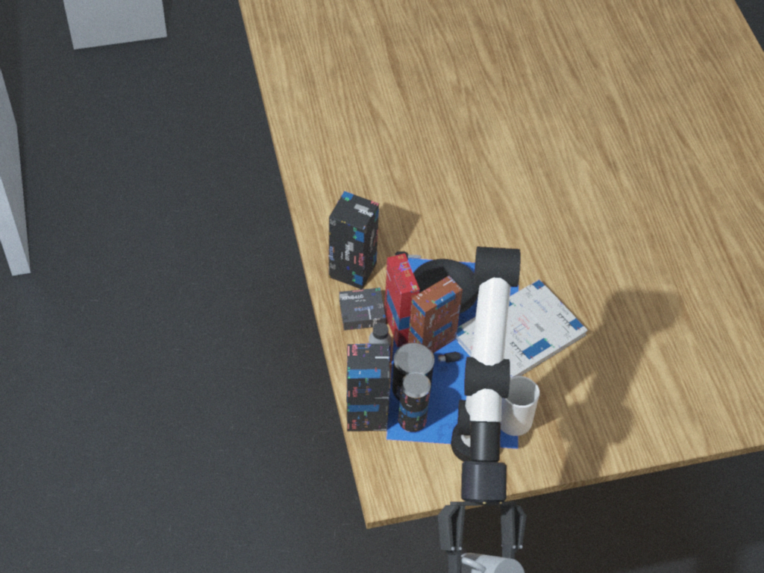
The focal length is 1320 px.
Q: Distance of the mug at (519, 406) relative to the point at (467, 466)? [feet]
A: 1.0
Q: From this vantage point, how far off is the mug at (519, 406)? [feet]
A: 7.8
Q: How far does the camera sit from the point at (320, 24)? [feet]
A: 10.1
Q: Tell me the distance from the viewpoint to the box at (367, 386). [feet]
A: 7.6
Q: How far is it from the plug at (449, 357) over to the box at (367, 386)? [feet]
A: 0.9
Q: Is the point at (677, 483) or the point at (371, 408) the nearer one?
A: point at (371, 408)
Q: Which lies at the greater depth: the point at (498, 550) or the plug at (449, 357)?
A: point at (498, 550)
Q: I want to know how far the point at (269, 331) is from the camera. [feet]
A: 11.1
